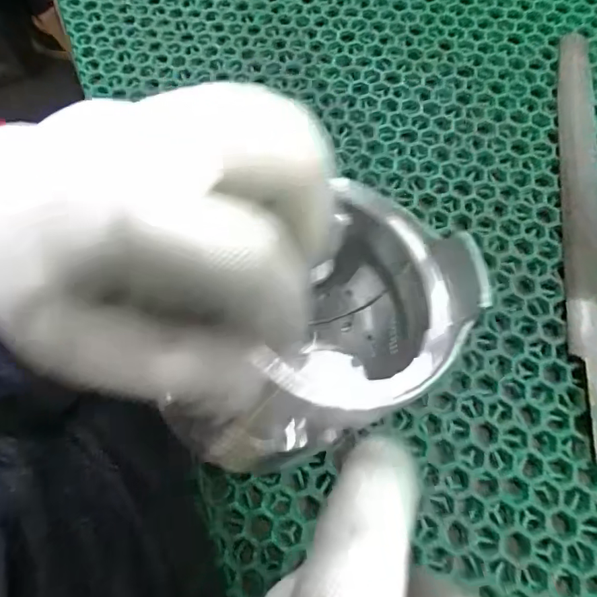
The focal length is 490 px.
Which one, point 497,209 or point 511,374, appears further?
point 497,209

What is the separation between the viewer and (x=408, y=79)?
0.290 meters

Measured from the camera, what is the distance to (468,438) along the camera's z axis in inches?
8.71

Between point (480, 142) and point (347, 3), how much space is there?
0.132m

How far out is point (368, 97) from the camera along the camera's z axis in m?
0.285

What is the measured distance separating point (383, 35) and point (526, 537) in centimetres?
28.0

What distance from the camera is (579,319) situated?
0.233m

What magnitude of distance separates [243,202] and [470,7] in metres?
0.291

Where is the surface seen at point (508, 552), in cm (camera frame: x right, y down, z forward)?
(8.3, 10.0, 20.7)

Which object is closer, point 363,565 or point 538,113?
point 363,565

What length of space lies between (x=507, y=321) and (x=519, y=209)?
0.208 feet

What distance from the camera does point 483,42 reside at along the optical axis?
30.0 centimetres

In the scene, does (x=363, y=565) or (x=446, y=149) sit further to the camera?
(x=446, y=149)

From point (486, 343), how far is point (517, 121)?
0.441ft

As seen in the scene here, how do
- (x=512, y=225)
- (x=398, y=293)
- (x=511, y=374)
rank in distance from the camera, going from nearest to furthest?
(x=398, y=293)
(x=511, y=374)
(x=512, y=225)

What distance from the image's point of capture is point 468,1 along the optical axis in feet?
1.020

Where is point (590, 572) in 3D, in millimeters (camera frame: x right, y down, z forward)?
(113, 106, 206)

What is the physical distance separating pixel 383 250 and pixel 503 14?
0.234 m

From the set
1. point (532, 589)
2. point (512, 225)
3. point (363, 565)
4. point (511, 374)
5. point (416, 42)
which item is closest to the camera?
point (363, 565)

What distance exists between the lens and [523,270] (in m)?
0.249

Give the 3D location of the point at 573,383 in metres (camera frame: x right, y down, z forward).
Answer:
(0.123, 0.037, 0.231)

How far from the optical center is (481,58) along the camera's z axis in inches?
11.63

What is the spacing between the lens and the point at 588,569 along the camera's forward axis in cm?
20.6
